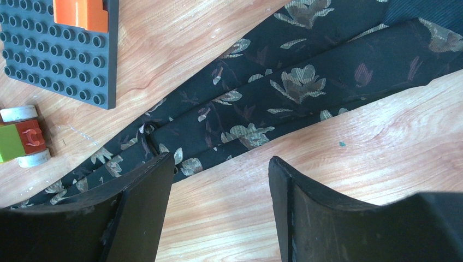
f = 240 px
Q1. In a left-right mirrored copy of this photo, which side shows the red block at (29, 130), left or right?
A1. right

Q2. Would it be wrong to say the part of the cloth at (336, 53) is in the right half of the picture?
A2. no

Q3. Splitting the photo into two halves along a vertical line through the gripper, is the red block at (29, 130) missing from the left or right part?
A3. right

